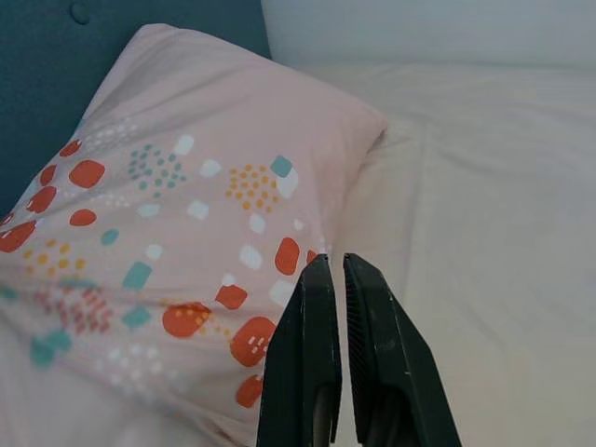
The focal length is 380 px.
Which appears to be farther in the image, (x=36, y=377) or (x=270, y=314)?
(x=270, y=314)

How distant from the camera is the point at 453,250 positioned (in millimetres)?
437

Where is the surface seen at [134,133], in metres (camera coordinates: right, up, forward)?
(-0.168, 0.086, 0.383)

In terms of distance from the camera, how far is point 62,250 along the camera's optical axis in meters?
0.295

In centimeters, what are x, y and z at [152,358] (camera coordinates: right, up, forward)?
(-10.4, -10.0, 26.6)

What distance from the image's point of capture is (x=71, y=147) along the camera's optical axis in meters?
0.383

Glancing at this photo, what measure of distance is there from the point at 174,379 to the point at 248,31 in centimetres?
72.1

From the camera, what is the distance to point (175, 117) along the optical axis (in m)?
0.400

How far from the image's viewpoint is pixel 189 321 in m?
0.288

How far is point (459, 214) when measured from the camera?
18.62 inches

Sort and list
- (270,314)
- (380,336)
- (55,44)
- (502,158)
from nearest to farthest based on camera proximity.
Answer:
(380,336) < (270,314) < (55,44) < (502,158)

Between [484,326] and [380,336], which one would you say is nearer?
[380,336]

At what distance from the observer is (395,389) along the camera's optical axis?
6.7 centimetres

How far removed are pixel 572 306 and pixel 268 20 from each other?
2.519 feet

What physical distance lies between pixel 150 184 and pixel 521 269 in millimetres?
393

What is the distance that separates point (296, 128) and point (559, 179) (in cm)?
35.0

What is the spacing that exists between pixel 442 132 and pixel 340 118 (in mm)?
185

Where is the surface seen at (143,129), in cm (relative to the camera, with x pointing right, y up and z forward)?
(-16.0, 9.1, 38.7)

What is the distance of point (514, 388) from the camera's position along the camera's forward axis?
0.326 metres

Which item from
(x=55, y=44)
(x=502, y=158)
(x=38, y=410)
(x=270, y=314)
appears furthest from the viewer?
(x=502, y=158)

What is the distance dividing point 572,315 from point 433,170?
246mm

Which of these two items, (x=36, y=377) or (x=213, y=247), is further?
(x=213, y=247)

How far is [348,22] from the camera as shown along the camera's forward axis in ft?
2.566
